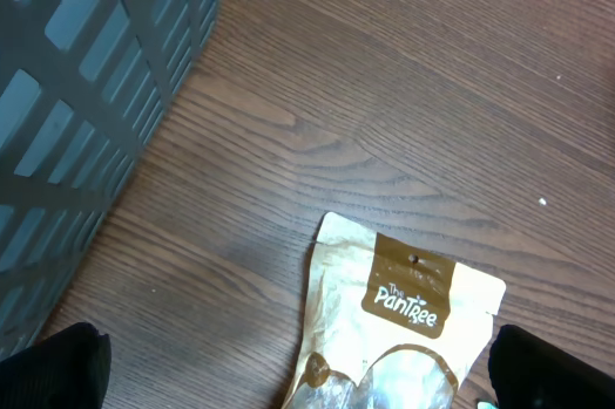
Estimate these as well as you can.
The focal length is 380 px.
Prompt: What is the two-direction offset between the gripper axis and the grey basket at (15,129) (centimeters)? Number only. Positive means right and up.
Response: (-8.0, 4.5)

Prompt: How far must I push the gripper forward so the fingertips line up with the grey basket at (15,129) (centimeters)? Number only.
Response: 4.1

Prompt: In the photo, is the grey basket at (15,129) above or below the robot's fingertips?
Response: above

